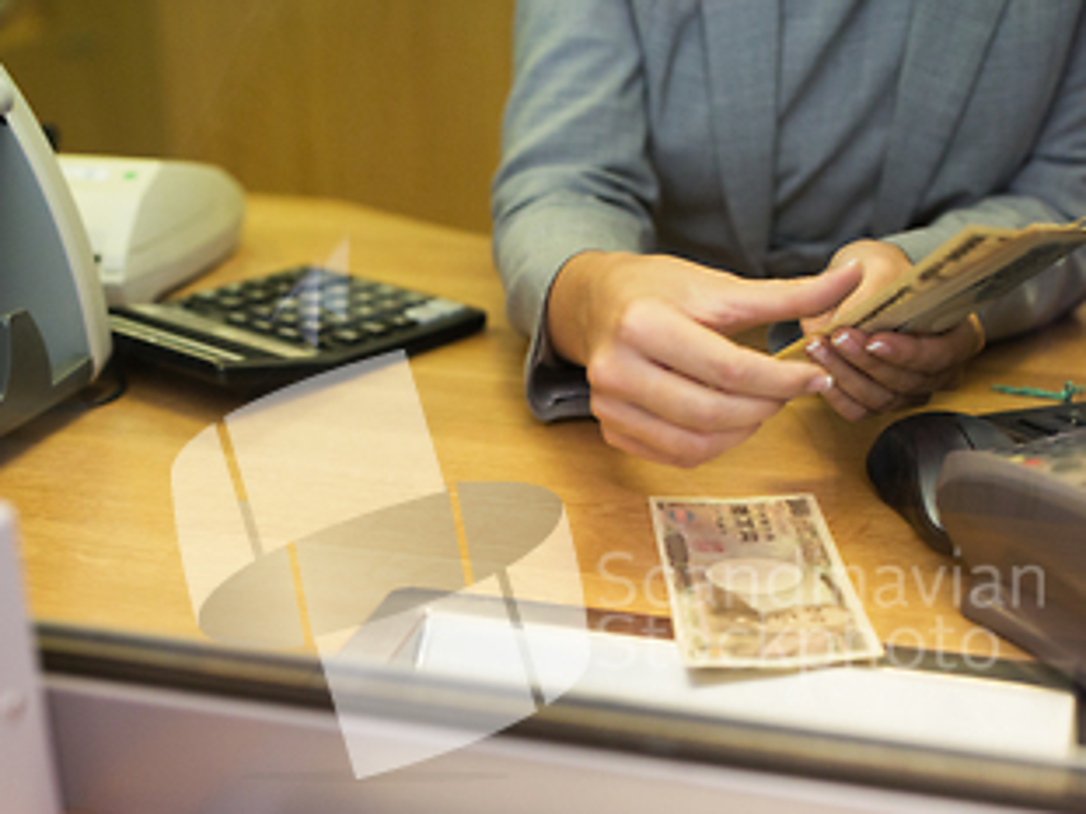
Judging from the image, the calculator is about 190 millimeters long.
